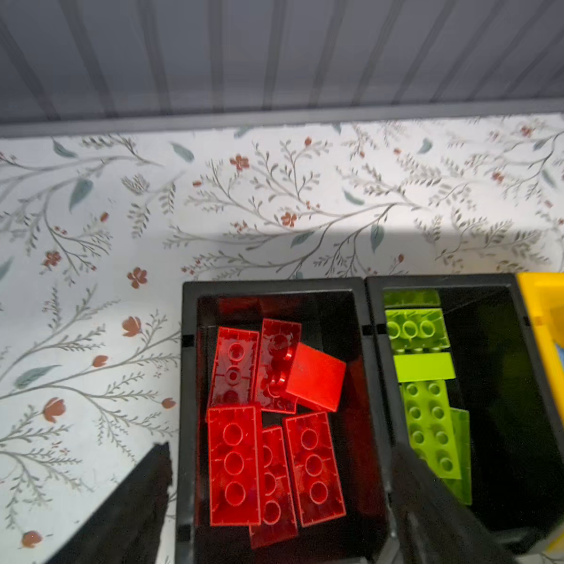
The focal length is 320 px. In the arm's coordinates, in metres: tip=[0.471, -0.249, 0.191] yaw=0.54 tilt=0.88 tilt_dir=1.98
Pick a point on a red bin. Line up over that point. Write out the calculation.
Red bin: pixel (266, 285)
Where the gripper would land: (249, 441)
Error right in the image ≈ 0.006 m
Error up in the image ≈ 0.086 m
Image right, in the arm's axes = (cos(yaw), sin(yaw)) = (cos(0.54), sin(0.54)) = (0.858, 0.514)
Image up, in the arm's axes = (-sin(yaw), cos(yaw)) = (-0.514, 0.858)
Move = error right × image right + error up × image up = 0.006 × (0.858, 0.514) + 0.086 × (-0.514, 0.858) = (-0.039, 0.077) m
Goal = tip + move = (0.471, -0.249) + (-0.039, 0.077) = (0.432, -0.172) m
Distance to move = √((-0.039)² + 0.077²) = 0.086 m
Lined up already (within 0.02 m)? 0.086 ≥ 0.02, so no
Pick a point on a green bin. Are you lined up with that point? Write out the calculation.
Green bin: pixel (437, 282)
Where the gripper would land: (249, 441)
Error right in the image ≈ 0.127 m
Error up in the image ≈ 0.094 m
Image right, in the arm's axes = (cos(yaw), sin(yaw)) = (cos(0.54), sin(0.54)) = (0.858, 0.514)
Image up, in the arm's axes = (-sin(yaw), cos(yaw)) = (-0.514, 0.858)
Move = error right × image right + error up × image up = 0.127 × (0.858, 0.514) + 0.094 × (-0.514, 0.858) = (0.061, 0.146) m
Goal = tip + move = (0.471, -0.249) + (0.061, 0.146) = (0.532, -0.103) m
Distance to move = √(0.061² + 0.146²) = 0.158 m
Lined up (within 0.02 m)? 0.158 ≥ 0.02, so no
